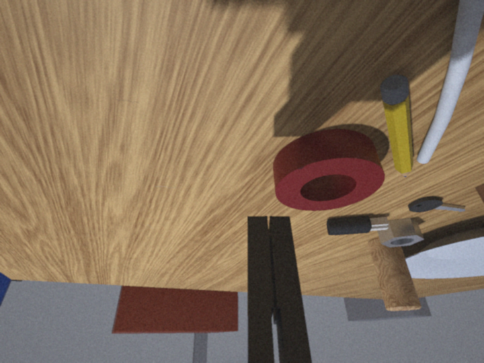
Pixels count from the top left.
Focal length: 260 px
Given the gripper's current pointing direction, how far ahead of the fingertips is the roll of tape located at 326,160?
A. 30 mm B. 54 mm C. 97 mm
A
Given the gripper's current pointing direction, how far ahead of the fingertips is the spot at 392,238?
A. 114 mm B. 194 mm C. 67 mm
C
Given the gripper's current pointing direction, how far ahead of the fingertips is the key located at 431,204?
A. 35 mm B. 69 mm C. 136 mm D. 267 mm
B
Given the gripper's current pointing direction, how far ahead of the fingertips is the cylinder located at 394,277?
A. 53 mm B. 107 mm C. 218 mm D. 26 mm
A
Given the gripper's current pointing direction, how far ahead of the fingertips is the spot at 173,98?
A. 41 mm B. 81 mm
A
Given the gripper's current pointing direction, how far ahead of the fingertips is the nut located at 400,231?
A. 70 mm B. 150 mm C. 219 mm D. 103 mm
A
